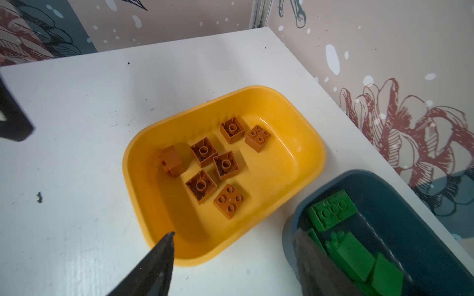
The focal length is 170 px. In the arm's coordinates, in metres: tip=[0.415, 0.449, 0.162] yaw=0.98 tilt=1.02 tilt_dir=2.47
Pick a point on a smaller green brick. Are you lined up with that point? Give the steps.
Smaller green brick: pixel (385, 281)
Going straight down, the gripper lands at: (224, 245)
Offset right in the picture ≈ 0.190 m
Offset up in the picture ≈ -0.034 m
Picture right, in the arm's axes = (cos(yaw), sin(yaw)) = (cos(0.98), sin(0.98)) = (0.557, 0.830)
Picture up, in the arm's axes = (-sin(yaw), cos(yaw)) = (-0.830, 0.557)
Move = offset right * picture right + offset up * picture up = 0.190 * (0.557, 0.830) + (-0.034) * (-0.830, 0.557) = (0.134, 0.139) m
New position = tip + move = (0.415, 0.449) + (0.134, 0.139) = (0.549, 0.588) m
Length of the move = sqrt(0.134^2 + 0.139^2) = 0.193 m
Lined up (within 0.02 m)? 0.193 >= 0.02, so no
